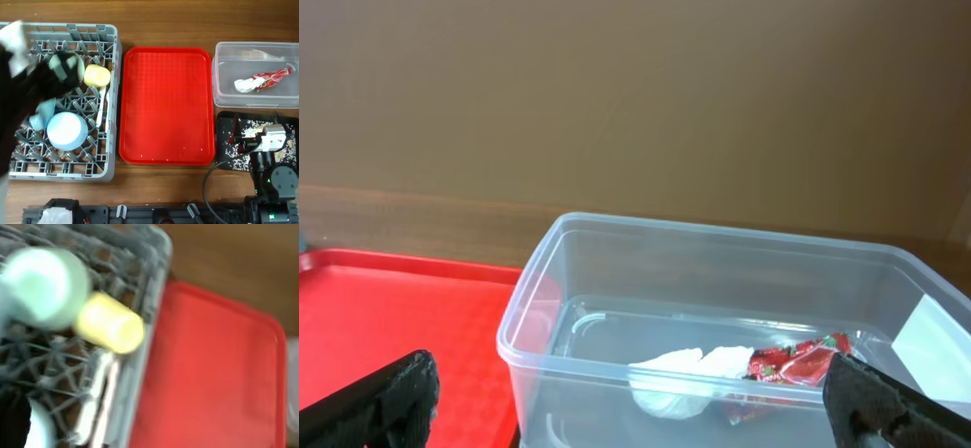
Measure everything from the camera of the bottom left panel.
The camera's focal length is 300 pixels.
Q: The cup at (110, 322) width in inches?
A: 2.4 inches
Q: length the cup at (110, 322) please
In inches, please.
A: 3.7 inches
Q: The mint-green bowl at (44, 286) from the cup at (110, 322), distance in inches?
A: 3.7 inches
